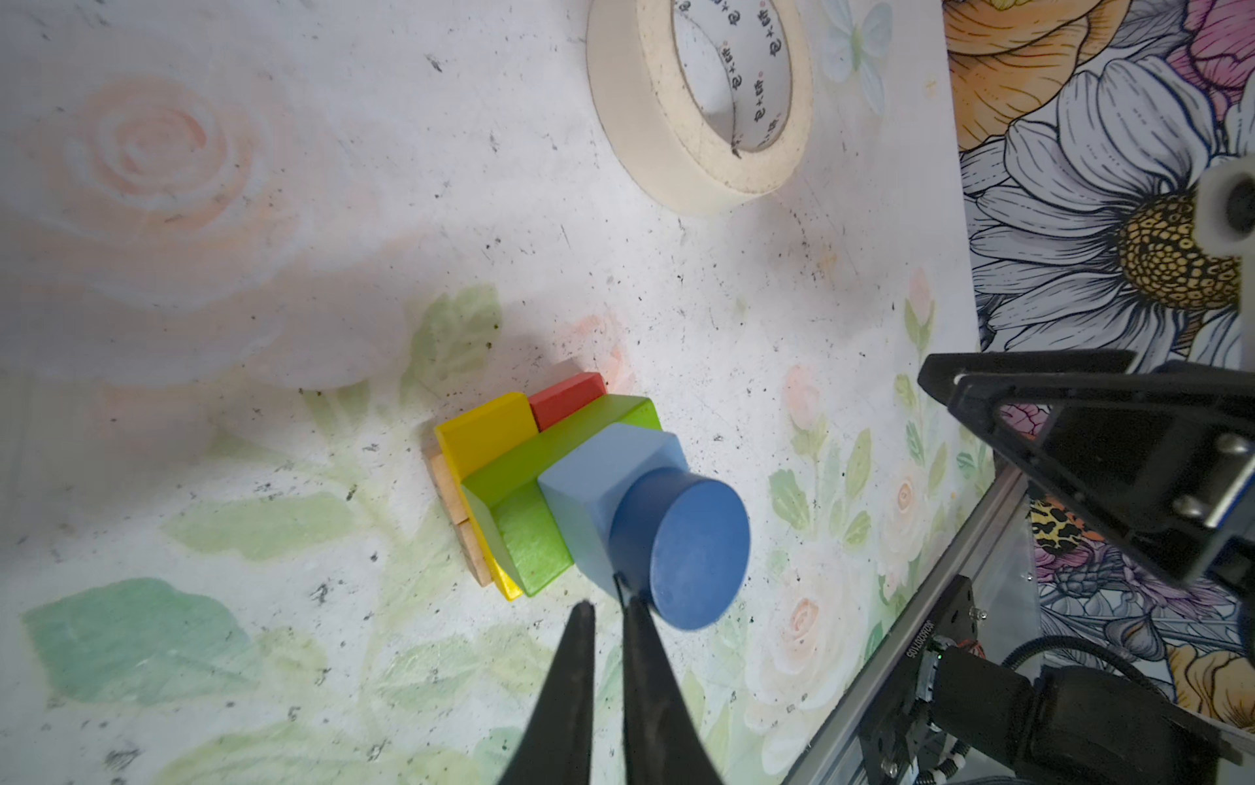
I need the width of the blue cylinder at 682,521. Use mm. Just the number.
33
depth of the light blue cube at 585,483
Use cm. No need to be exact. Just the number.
11
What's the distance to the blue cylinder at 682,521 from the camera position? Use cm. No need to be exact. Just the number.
9
